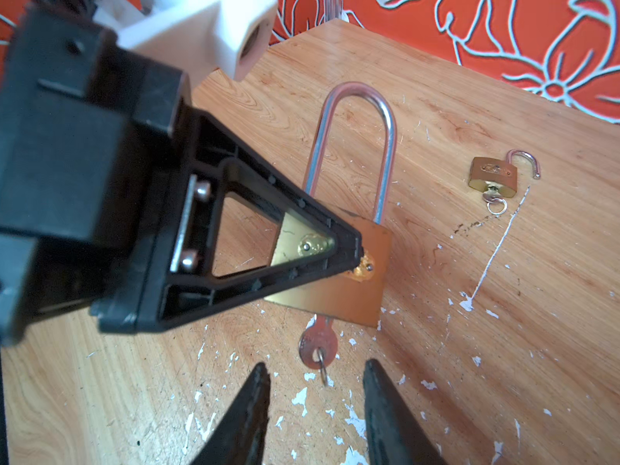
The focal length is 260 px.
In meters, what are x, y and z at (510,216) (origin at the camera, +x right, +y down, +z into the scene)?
(0.220, -0.017, 0.280)

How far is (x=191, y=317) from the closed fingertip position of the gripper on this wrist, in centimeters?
4.7

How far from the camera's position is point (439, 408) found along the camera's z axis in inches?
7.73

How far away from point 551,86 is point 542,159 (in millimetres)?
175

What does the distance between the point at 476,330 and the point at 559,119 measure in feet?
1.125

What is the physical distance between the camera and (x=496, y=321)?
0.225 m

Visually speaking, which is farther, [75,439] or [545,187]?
[545,187]

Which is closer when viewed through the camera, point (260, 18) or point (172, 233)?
point (172, 233)

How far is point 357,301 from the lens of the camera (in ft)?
0.392

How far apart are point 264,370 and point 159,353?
0.194 metres

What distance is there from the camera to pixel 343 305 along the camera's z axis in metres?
0.117

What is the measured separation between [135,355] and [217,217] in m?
0.214

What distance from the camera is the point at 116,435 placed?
20.5 cm

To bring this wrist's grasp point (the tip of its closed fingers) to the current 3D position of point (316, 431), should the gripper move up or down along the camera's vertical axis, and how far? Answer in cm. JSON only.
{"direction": "down", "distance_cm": 8.9}

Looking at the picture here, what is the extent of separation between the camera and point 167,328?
7.7 cm

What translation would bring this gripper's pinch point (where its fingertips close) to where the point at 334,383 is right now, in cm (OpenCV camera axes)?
(1.8, 6.5, 11.5)

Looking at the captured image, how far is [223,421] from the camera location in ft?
0.227

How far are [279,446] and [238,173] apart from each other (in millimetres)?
191

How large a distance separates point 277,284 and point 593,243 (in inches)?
13.26

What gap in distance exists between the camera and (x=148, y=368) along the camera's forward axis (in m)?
0.229

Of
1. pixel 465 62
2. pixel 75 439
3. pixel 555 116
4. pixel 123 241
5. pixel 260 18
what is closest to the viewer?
pixel 123 241

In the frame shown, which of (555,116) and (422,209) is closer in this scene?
(422,209)

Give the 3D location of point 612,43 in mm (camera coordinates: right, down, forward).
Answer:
(404, -235, 330)

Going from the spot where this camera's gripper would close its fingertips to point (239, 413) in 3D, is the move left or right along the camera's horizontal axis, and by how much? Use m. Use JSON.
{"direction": "left", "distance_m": 0.020}

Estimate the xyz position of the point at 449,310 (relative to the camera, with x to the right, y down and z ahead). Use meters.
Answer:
(0.126, 0.065, 0.233)

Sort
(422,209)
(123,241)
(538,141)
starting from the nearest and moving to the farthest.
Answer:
(123,241)
(422,209)
(538,141)

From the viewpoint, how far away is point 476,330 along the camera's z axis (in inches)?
8.77
